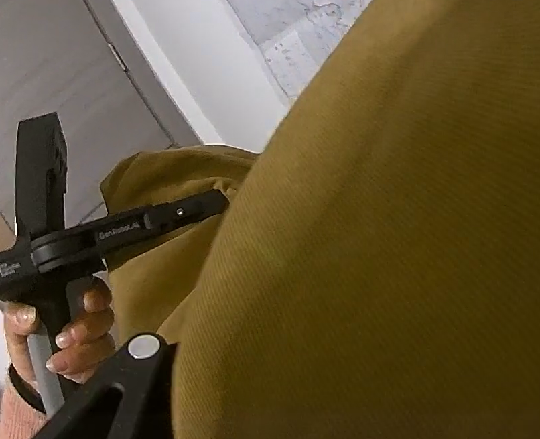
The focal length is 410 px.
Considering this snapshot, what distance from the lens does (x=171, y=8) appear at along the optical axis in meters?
0.815

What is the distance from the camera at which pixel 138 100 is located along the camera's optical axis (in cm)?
124.8

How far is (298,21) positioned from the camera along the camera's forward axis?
421mm

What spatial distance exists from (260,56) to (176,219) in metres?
0.360

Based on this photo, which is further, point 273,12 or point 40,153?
point 273,12

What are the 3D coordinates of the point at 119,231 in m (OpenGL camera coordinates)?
(-0.110, -0.013, -0.291)

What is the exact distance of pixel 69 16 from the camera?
3.706 ft

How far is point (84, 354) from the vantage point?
264 millimetres

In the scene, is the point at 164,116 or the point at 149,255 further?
the point at 164,116

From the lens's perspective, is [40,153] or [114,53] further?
[114,53]

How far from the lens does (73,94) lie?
117.9 centimetres

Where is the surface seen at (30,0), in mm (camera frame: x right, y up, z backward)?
(-845, 632, -1071)

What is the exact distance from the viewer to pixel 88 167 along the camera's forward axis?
1.223 m

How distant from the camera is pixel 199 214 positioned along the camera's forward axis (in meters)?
0.332

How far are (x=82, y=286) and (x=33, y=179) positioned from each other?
7.8 cm

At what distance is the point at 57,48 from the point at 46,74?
88mm

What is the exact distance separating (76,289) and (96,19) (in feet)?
3.905

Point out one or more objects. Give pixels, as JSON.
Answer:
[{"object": "grey door", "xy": [5, 77]}]
